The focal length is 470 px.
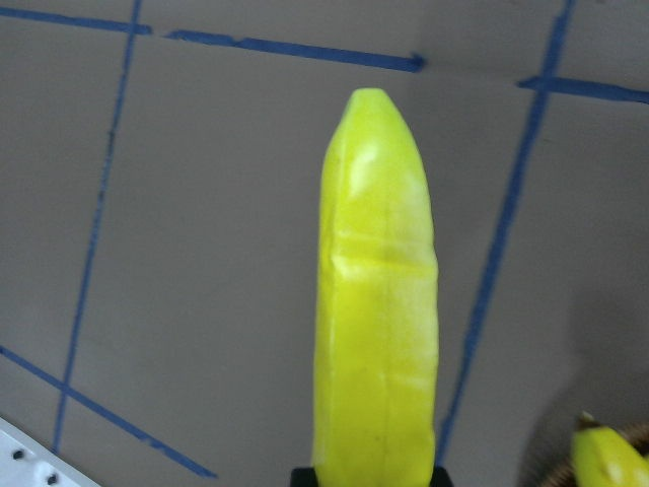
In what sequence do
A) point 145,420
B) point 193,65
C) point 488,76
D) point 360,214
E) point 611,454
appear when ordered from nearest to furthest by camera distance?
point 360,214 < point 611,454 < point 488,76 < point 193,65 < point 145,420

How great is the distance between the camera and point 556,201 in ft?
1.061

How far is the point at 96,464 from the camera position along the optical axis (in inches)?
19.99

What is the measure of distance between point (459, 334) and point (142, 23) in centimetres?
42.6

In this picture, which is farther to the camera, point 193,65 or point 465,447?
point 193,65

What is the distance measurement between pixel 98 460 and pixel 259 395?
0.225 meters

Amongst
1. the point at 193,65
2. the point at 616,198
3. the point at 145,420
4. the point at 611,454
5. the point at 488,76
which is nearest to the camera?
the point at 611,454

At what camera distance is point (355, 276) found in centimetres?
11.6

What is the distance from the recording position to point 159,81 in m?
0.466

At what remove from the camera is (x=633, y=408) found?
12.03 inches

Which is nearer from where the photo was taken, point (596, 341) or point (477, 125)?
point (596, 341)

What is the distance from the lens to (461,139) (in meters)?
0.349

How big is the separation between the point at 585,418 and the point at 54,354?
0.532m

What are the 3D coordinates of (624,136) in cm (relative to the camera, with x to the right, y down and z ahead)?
(19.6, -6.9, 30.7)

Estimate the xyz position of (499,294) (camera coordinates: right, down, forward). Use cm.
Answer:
(12.5, 3.8, 33.9)

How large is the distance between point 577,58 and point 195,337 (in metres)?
0.392

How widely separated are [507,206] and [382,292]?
25.3 centimetres

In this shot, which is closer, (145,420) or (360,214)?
(360,214)

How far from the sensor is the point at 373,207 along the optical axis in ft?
0.384

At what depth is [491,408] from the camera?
13.46 inches

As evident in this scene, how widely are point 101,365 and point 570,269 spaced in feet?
1.515

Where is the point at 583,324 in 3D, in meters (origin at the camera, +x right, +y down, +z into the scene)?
(0.175, 0.056, 0.317)

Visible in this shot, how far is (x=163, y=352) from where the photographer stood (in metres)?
0.469
